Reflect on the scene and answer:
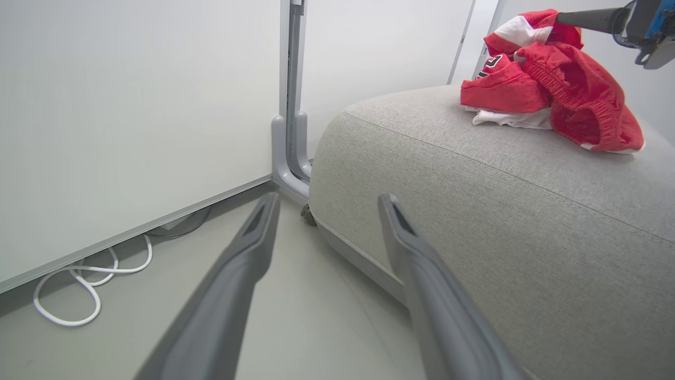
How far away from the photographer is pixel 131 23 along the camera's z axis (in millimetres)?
354

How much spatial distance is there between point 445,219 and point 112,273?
0.60m

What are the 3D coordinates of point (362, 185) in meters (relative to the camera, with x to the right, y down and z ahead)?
(0.039, -0.007, 0.400)

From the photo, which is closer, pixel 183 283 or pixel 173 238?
pixel 183 283

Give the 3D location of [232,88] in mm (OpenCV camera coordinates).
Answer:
(-215, -208, 519)

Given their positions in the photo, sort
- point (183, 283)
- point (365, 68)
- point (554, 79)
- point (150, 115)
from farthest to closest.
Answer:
1. point (365, 68)
2. point (183, 283)
3. point (150, 115)
4. point (554, 79)

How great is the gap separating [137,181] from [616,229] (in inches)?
26.23

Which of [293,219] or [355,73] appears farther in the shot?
[355,73]

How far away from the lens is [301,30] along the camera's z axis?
57.7cm

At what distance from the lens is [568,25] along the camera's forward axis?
0.31m

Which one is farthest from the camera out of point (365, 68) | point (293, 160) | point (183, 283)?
point (365, 68)

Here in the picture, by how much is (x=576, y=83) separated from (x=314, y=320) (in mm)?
517

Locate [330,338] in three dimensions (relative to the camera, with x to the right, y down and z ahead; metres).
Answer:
(-0.012, 0.253, 0.442)

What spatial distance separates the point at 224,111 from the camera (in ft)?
1.73

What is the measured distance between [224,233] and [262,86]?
354 millimetres

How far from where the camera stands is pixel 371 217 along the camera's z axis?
0.41 m

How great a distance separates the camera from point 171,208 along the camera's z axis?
0.53 meters

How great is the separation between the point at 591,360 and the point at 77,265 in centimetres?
78.1

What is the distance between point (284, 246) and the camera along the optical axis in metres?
0.60

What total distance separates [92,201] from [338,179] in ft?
1.36

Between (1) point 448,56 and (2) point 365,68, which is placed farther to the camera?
(1) point 448,56

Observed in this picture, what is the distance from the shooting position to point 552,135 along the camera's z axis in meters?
0.33

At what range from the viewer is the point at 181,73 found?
435 mm
